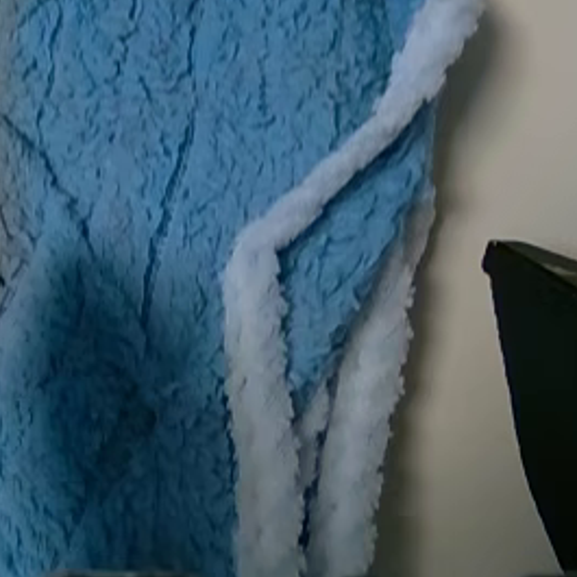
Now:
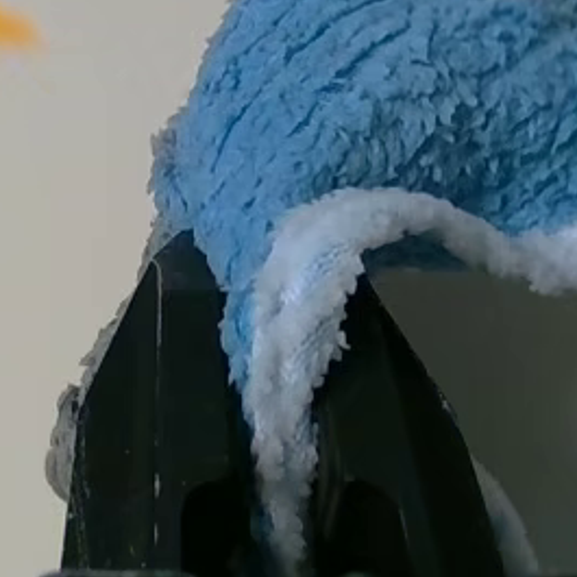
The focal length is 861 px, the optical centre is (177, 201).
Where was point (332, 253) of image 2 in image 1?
moved
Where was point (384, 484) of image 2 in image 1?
on the gripper
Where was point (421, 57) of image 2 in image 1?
moved
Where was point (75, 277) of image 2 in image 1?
out of view
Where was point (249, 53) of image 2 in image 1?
moved
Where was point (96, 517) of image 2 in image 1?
on the gripper
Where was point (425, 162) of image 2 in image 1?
moved
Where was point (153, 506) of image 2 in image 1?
on the gripper
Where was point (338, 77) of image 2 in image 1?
moved
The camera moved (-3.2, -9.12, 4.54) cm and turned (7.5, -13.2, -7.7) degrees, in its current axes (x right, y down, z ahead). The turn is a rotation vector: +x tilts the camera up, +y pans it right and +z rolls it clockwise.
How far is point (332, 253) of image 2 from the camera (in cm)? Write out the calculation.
Match in image 1: it moved, so can't triangulate
Estimated depth ≈ 8.9 cm
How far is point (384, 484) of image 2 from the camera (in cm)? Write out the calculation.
Match in image 1: it moves with the camera, so can't triangulate
Estimated depth ≈ 7.3 cm
